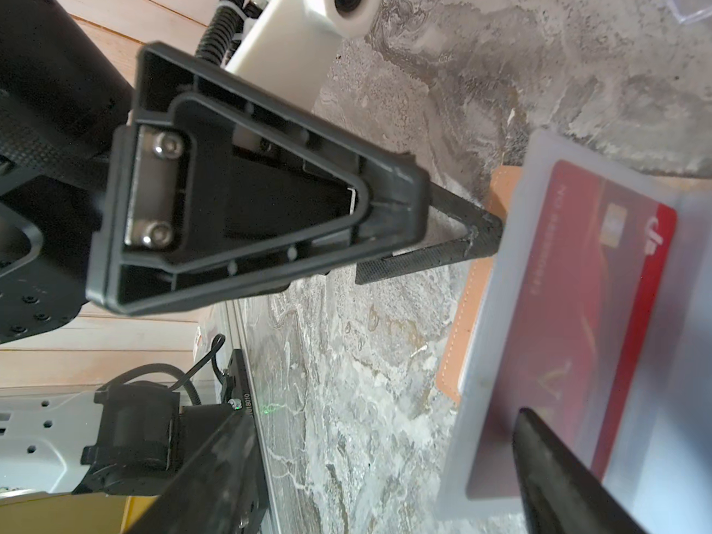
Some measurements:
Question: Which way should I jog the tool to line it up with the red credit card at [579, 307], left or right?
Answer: right

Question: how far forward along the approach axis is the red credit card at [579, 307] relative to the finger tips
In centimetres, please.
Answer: 2 cm

